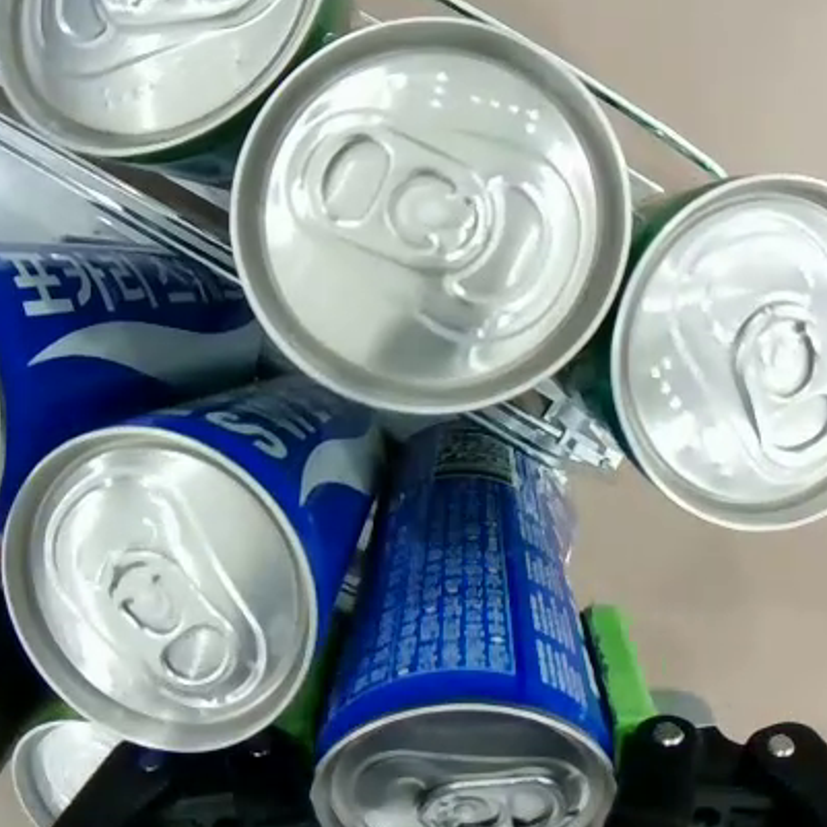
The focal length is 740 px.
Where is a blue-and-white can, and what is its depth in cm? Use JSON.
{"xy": [467, 731], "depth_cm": 9.5}
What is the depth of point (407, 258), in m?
0.095
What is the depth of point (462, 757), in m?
0.096
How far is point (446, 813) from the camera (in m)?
0.097
